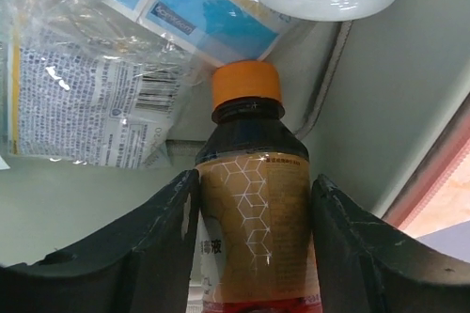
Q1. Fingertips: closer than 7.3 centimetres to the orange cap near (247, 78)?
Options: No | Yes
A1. Yes

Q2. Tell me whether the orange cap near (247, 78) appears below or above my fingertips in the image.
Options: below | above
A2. above

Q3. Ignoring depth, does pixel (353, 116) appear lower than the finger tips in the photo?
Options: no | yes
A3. no

